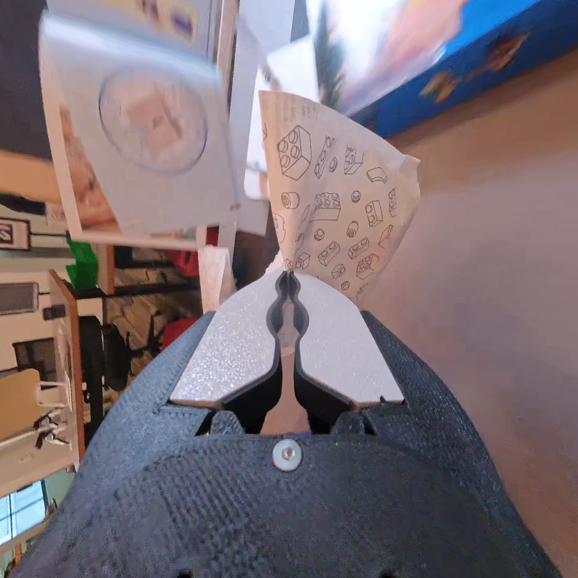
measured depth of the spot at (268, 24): 40.9 cm.
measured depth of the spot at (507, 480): 25.2 cm.
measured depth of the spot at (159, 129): 21.8 cm.
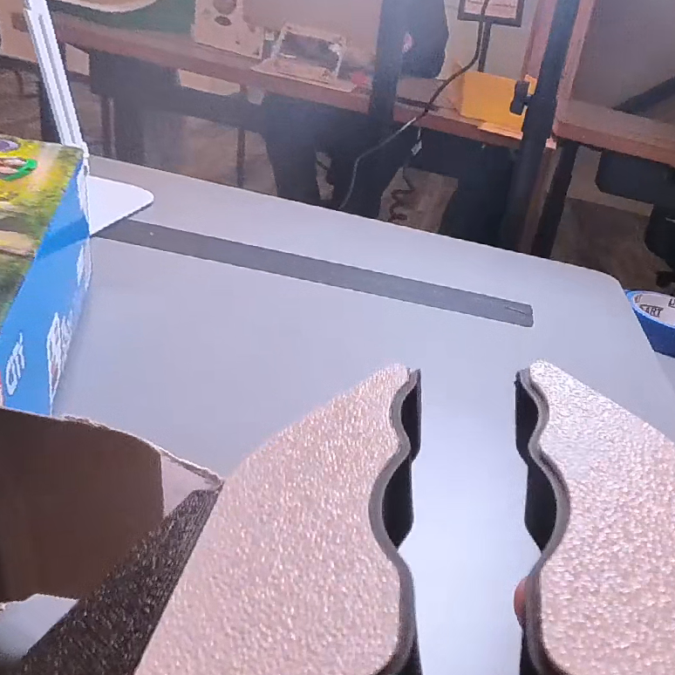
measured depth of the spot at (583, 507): 8.5 cm.
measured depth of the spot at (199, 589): 8.1 cm.
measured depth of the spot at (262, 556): 8.5 cm.
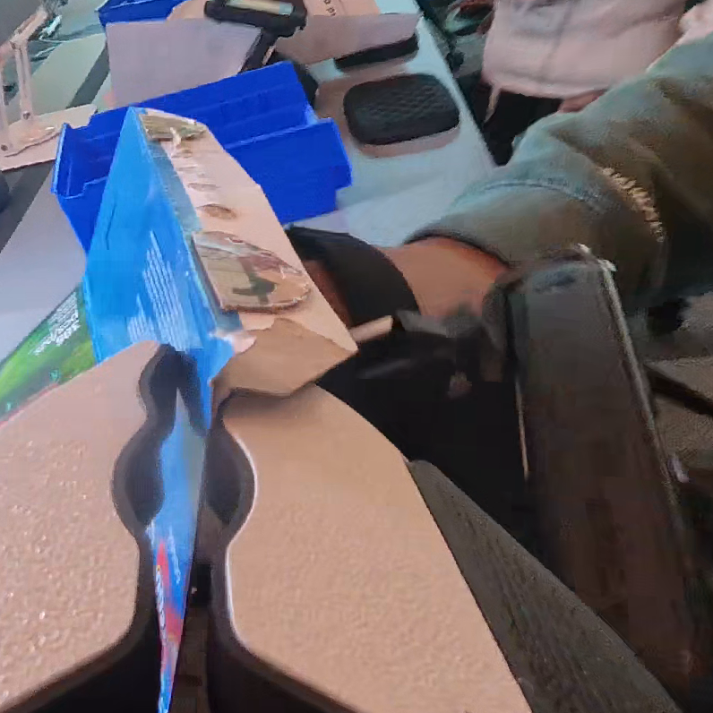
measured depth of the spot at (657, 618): 12.9 cm.
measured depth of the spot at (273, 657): 6.8 cm.
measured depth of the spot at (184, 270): 12.5 cm.
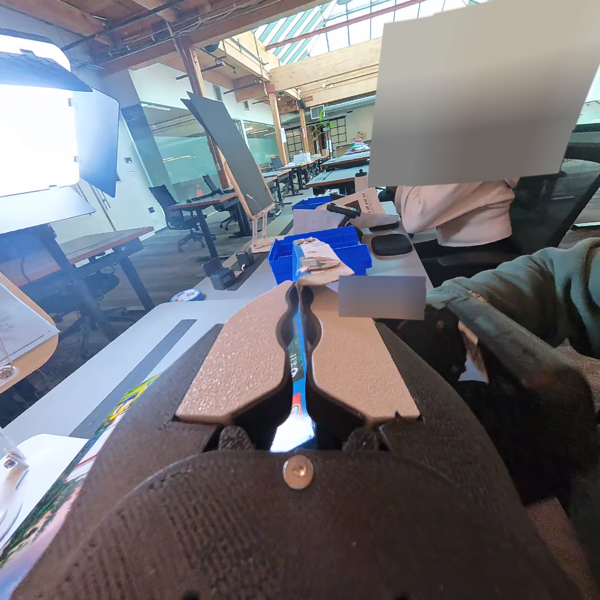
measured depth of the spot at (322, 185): 263.8 cm.
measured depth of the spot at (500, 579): 3.8 cm.
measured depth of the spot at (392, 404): 6.7 cm.
